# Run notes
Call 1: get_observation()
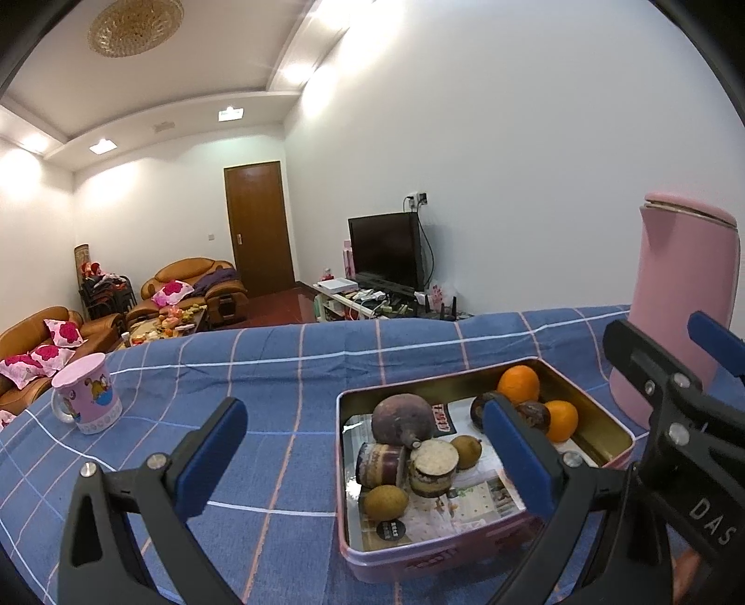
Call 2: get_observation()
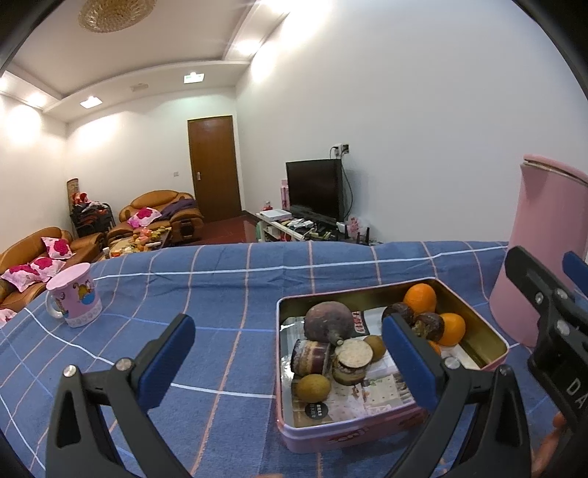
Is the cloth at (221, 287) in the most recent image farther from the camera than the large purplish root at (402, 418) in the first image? yes
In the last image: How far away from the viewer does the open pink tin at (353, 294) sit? 24 centimetres
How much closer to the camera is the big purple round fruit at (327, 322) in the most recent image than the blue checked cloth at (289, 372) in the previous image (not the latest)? 10 centimetres
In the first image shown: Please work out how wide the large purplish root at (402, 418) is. 5 centimetres
